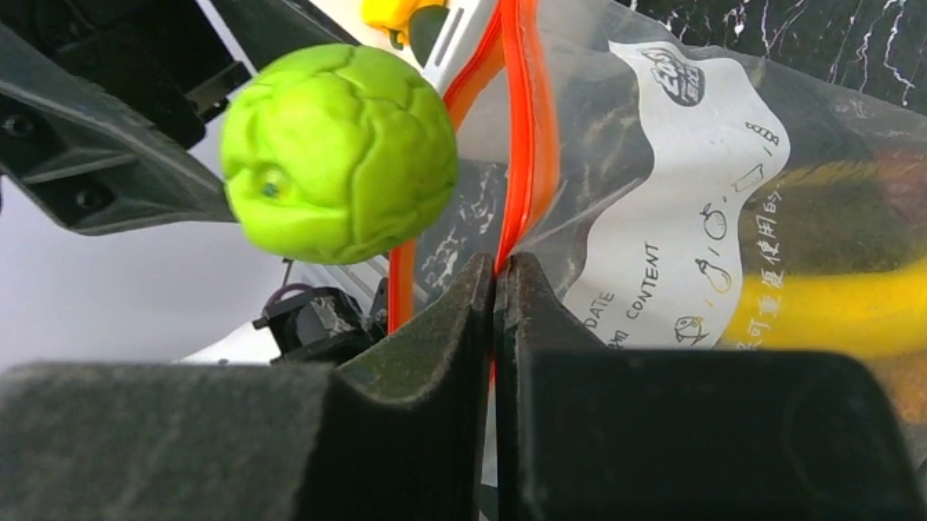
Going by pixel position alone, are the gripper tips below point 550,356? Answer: No.
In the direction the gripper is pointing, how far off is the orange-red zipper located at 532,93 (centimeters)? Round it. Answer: Something like 4 cm.
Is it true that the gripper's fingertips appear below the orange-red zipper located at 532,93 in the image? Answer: Yes.
